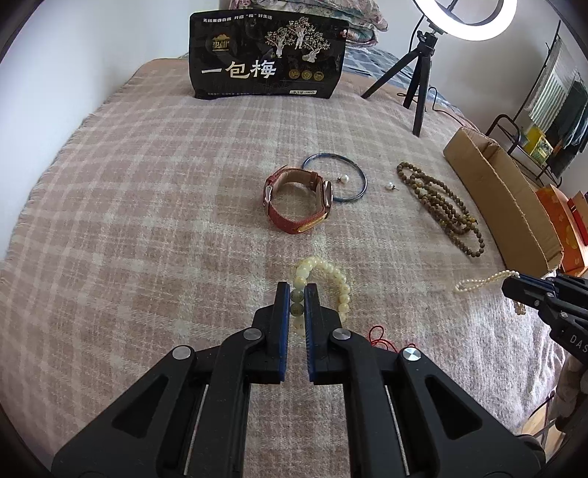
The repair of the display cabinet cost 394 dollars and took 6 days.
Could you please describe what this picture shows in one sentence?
A black robotic gripper reaches over a cloth-covered table holding jewellery and a few accessories, with a black package and a tripod at the back and a second gripper at the right.
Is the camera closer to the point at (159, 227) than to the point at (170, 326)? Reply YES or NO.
NO
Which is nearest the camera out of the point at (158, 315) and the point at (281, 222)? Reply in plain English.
Of the point at (158, 315) and the point at (281, 222), the shallower in depth is the point at (158, 315).
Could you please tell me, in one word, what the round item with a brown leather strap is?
Watch
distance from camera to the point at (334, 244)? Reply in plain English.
The point at (334, 244) has a depth from the camera of 185 mm.
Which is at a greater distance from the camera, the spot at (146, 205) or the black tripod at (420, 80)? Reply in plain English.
Of the two, the spot at (146, 205) and the black tripod at (420, 80), the farther is the black tripod.
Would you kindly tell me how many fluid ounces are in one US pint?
16 fluid ounces
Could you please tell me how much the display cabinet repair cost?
394 dollars
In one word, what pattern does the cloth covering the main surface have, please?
Plaid
